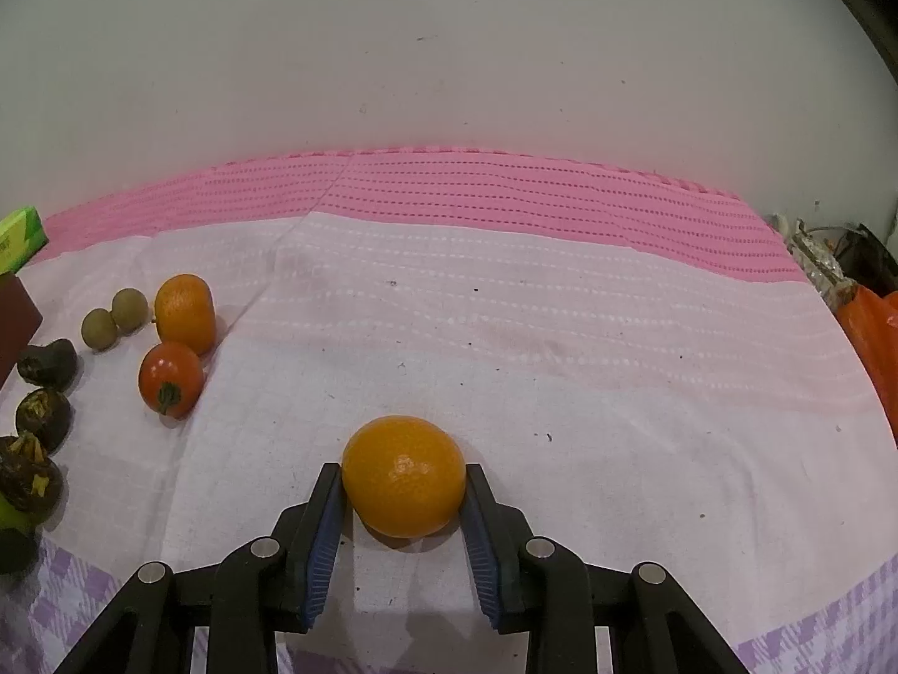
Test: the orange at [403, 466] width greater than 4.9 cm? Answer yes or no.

no

